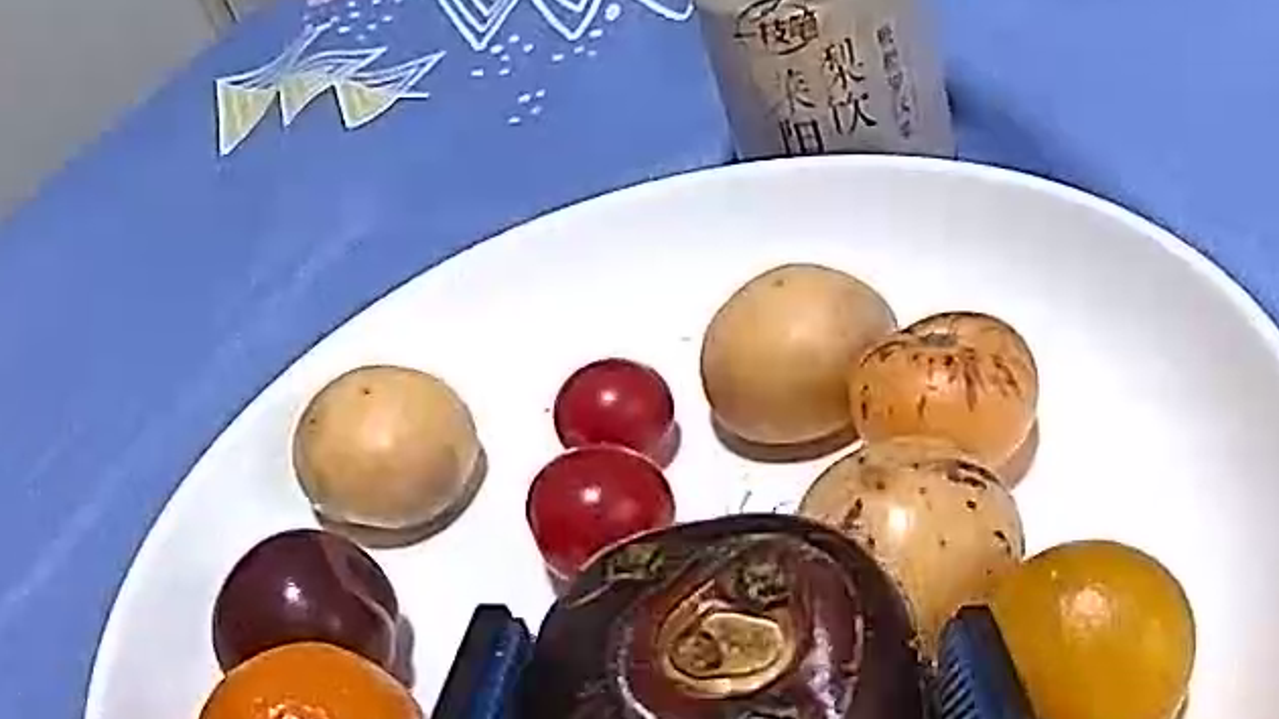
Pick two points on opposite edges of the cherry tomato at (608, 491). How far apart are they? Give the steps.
Actual size: about 2.9 cm
Endpoints: (532, 533), (655, 466)
Size in pixels = sqrt((655 - 532)^2 + (533 - 466)^2) = 140 px
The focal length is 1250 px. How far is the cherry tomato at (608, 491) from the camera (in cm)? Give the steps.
Depth = focal length * actual size / size in pixels = 1250 * 2.9 / 140 = 25.9 cm
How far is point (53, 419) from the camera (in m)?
0.388
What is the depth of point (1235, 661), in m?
0.198
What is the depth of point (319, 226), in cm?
44.3
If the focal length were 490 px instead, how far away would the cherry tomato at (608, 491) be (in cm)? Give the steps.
Depth = focal length * actual size / size in pixels = 490 * 2.9 / 140 = 10.2 cm
